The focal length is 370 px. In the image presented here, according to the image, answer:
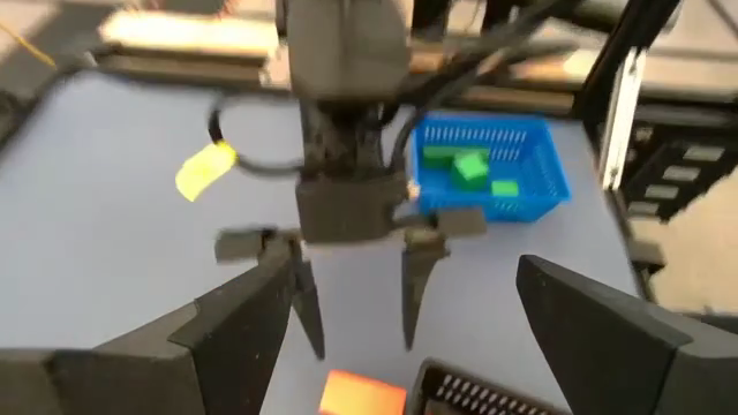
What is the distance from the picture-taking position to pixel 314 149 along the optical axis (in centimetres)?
23.9

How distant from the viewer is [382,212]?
0.201m

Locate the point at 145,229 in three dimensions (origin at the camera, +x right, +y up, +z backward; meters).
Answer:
(-0.239, -0.020, -0.391)

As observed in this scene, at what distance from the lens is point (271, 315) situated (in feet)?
0.292

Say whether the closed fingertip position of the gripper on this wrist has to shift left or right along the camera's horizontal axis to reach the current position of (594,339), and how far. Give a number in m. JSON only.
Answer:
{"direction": "right", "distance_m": 0.035}

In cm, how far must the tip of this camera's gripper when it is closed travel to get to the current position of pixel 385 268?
26.5

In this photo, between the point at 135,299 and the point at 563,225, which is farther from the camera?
the point at 563,225

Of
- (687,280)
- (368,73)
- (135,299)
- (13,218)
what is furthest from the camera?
(687,280)

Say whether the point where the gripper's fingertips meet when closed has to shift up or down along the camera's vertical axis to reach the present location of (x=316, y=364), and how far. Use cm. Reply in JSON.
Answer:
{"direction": "down", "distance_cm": 11.2}

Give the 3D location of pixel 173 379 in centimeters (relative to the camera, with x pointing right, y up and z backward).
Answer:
(-2.9, -2.5, -5.4)

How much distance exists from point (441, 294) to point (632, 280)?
19.3 centimetres

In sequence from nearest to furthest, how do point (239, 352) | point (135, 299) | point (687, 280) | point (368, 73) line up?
point (239, 352)
point (368, 73)
point (135, 299)
point (687, 280)

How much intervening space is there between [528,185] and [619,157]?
0.400 feet

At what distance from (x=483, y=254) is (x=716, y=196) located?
1495 millimetres

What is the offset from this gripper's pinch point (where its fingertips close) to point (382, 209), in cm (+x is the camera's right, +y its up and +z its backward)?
(-0.5, 2.0, -9.0)

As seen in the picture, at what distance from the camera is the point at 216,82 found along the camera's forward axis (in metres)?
0.518

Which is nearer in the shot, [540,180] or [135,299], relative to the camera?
[135,299]

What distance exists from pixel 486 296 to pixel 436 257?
13.6 cm

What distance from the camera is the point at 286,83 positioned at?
50.9cm

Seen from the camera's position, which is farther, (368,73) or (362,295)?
(362,295)

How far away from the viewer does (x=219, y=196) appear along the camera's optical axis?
0.418m

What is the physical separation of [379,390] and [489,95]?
409 mm

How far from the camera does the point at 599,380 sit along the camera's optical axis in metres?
0.074

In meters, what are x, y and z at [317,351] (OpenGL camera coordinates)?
(-0.039, -0.100, -0.267)

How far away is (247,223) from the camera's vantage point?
1.309ft

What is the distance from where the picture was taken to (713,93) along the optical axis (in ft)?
1.684

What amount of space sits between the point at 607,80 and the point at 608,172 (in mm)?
115
